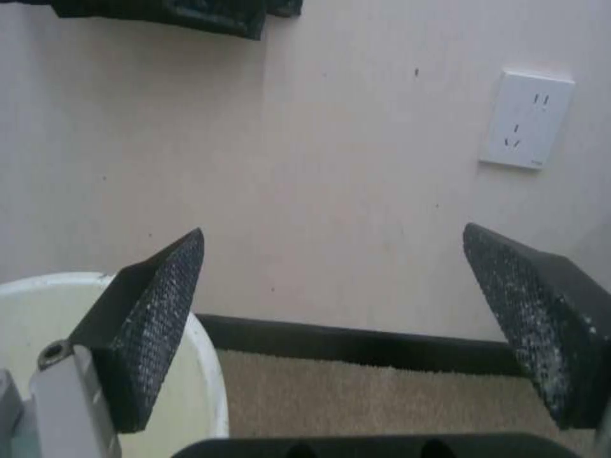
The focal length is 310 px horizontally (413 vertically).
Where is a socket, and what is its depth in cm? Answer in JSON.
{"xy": [527, 119], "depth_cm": 38.3}
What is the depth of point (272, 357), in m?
0.547
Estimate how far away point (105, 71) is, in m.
0.386
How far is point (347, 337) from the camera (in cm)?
53.7
